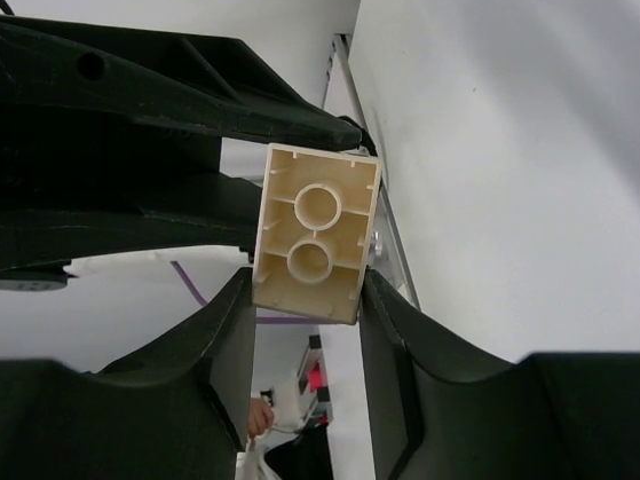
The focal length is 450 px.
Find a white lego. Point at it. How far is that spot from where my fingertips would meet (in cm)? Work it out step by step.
Where the fingertips would meet: at (308, 276), depth: about 14.9 cm
White lego: at (321, 194), depth: about 12.8 cm
Forward = object depth - fingertip depth = 12.8 - 14.9 = -2.1 cm
Right of the fingertips: about 0.4 cm
Down from the fingertips: about -2.6 cm
Distance = sqrt(forward^2 + right^2 + down^2) = sqrt((-2.1)^2 + 0.4^2 + (-2.6)^2) = 3.4 cm
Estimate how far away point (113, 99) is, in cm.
13.1
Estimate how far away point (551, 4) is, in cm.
25.2
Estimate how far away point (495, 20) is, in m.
0.304
